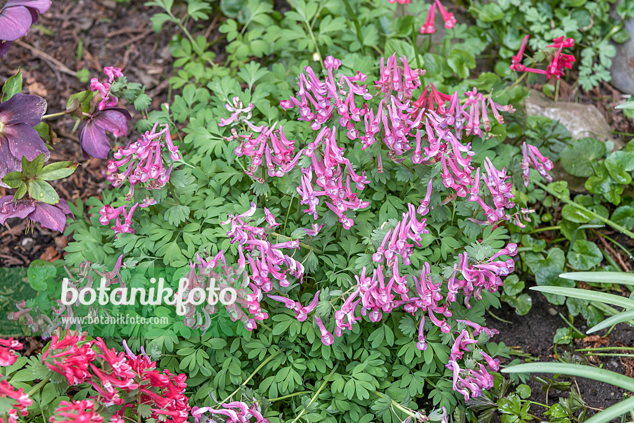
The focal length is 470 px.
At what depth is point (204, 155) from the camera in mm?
2447

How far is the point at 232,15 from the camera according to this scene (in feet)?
10.7

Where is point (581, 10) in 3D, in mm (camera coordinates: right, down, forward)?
(1839, -1401, 3279)

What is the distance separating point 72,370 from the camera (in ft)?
4.99

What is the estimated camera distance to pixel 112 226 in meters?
2.19

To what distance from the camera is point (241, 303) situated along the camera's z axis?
1820mm

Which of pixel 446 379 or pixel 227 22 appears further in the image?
pixel 227 22

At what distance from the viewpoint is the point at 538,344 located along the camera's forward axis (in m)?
2.45

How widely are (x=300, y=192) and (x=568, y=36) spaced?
8.29ft

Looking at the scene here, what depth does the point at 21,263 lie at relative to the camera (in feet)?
8.51

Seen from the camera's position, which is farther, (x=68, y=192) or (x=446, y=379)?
(x=68, y=192)

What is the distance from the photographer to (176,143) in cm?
225

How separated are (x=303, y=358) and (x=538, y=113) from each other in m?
2.22

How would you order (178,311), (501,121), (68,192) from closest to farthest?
1. (178,311)
2. (501,121)
3. (68,192)

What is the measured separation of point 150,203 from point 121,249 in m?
0.39

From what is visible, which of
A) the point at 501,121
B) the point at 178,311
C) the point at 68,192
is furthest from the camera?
the point at 68,192

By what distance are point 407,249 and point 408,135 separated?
0.60m

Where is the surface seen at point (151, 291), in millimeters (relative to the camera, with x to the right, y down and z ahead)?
(-702, 339, 1996)

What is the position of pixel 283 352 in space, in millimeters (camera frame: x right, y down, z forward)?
(-148, 616, 2064)

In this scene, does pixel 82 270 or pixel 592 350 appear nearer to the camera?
pixel 82 270

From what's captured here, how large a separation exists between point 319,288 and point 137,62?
2.31 meters

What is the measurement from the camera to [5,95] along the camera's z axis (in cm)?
204

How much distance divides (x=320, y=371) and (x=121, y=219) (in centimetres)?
114
